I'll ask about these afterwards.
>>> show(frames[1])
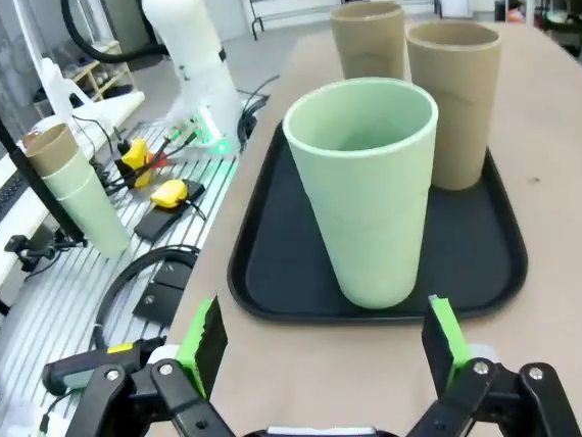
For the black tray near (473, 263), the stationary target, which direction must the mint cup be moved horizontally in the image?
right
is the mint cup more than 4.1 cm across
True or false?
true
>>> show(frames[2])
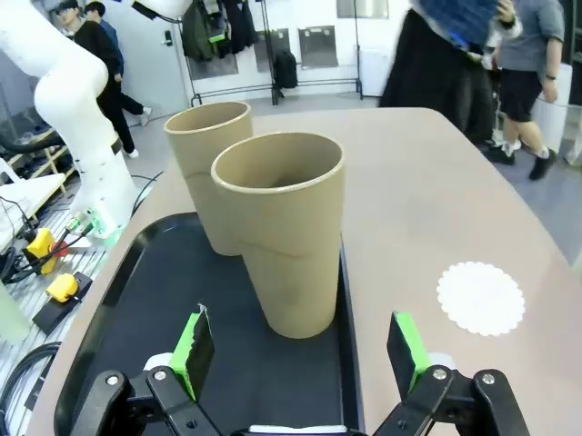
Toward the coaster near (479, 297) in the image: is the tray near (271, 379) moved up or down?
up
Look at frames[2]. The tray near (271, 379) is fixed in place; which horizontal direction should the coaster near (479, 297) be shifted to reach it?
left
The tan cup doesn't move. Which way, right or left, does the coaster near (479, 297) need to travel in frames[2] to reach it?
left
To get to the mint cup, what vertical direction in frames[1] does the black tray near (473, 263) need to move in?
up
